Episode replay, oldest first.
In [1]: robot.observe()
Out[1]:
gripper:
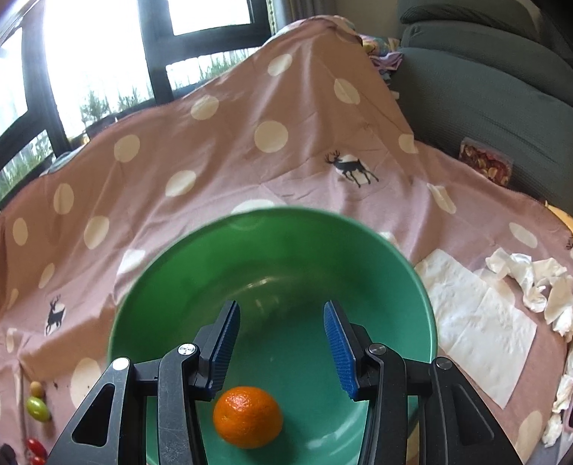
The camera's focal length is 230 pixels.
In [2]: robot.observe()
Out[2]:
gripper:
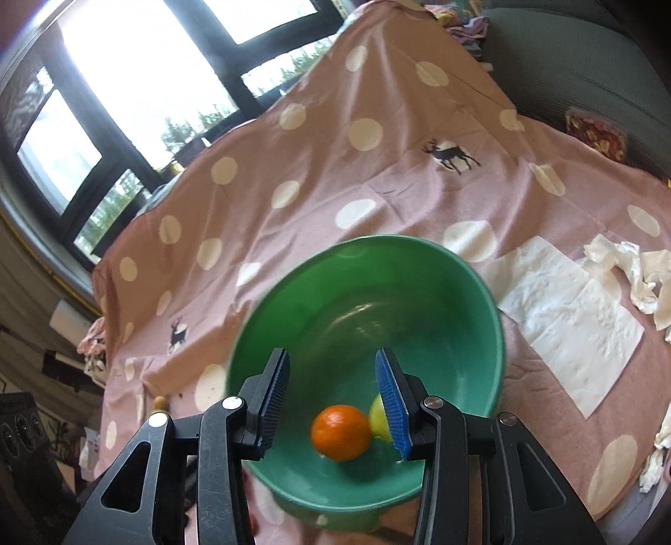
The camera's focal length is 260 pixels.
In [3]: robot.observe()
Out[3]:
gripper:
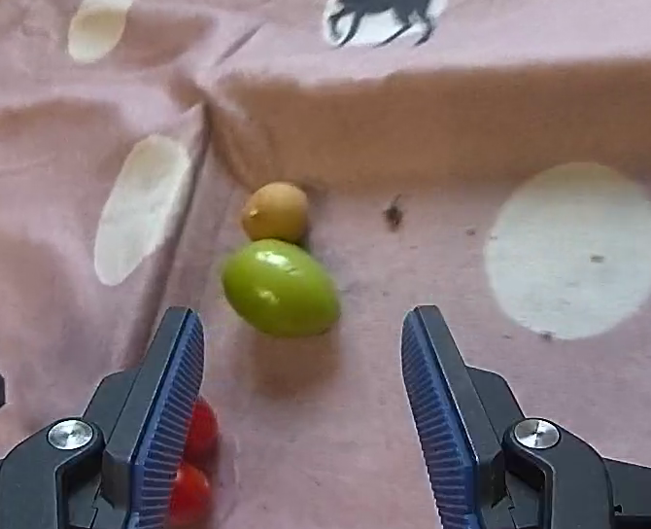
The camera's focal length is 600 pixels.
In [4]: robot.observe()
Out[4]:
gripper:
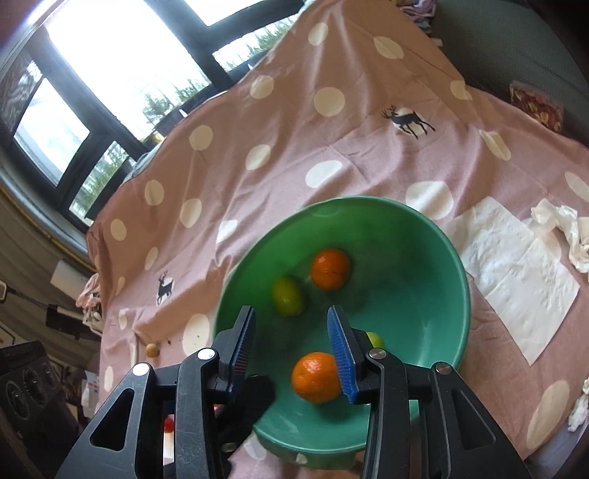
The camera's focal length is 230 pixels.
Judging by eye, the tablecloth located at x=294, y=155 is 16.8 inches from the camera.
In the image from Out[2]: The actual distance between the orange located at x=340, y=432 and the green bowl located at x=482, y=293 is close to 5.2 inches.
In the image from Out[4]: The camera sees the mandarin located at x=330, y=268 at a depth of 8.6 inches.
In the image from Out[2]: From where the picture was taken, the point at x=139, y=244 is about 21.1 inches away.
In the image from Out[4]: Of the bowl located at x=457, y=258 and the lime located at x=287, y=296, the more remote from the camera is the lime.
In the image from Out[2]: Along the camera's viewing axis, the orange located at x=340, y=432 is 6.4 inches out.
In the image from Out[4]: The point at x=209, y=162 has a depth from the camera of 19.3 inches.
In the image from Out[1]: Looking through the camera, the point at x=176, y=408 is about 1.8 inches away.
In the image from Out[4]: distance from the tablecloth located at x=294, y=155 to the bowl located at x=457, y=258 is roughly 15.1 inches
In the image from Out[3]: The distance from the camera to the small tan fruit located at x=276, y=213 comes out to 9.4 inches.
